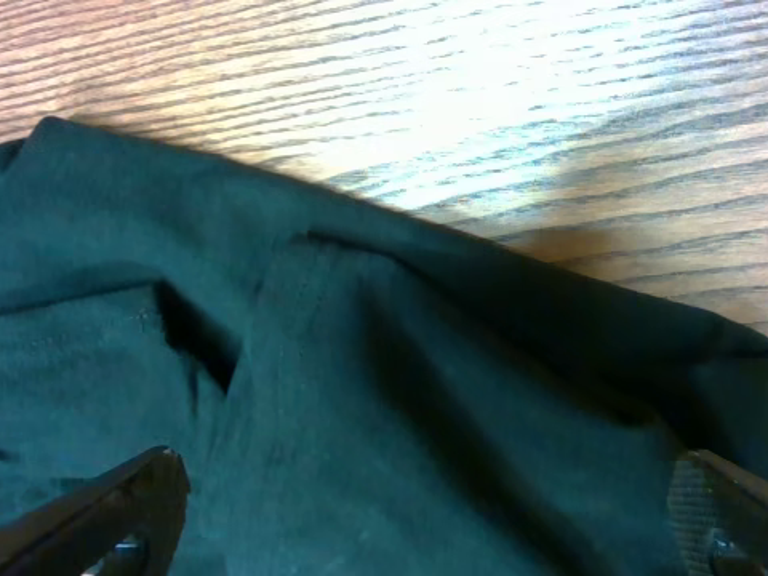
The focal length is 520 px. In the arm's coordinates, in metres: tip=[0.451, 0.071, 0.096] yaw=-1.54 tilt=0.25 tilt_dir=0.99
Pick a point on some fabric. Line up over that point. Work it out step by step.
Fabric: at (429, 402)
Where the gripper would land: (482, 316)
Error right in the image ≈ -0.015 m
Error up in the image ≈ -0.026 m
Image right, in the arm's axes = (cos(yaw), sin(yaw)) = (cos(-1.54), sin(-1.54)) = (0.031, -1.000)
Image up, in the arm's axes = (-sin(yaw), cos(yaw)) = (1.000, 0.031)
Move = error right · image right + error up · image up = -0.015 · (0.031, -1.000) + (-0.026) · (1.000, 0.031) = (-0.026, 0.014) m
Target = tip + move = (0.451, 0.071) + (-0.026, 0.014) = (0.425, 0.085) m
Length of the move = √((-0.026)² + 0.014²) = 0.030 m
Lined up to begin with (within 0.02 m)? 0.030 ≥ 0.02, so no
